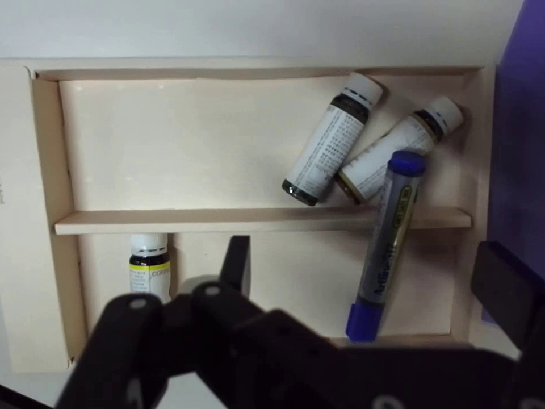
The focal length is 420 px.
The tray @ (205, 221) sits 9.7 inches from the camera.
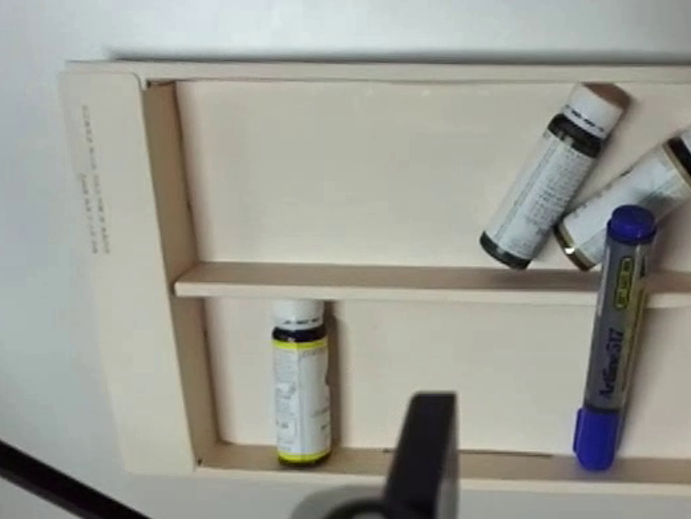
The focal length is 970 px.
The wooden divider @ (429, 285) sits 16.3 inches from the camera.
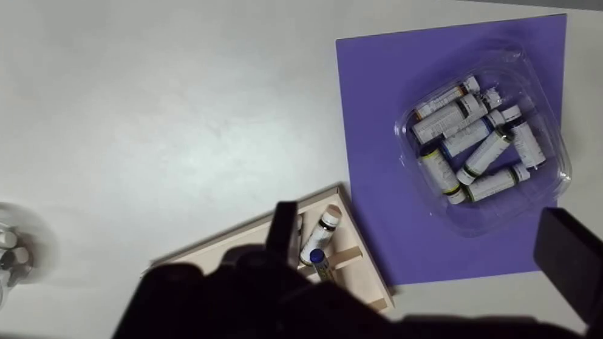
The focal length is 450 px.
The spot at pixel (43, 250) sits 24.6 inches from the camera.
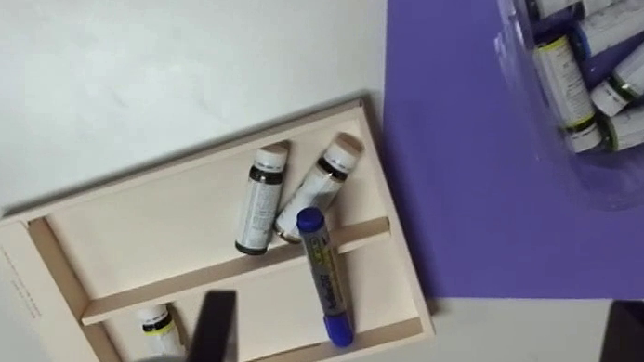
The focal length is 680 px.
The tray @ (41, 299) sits 19.3 inches from the camera.
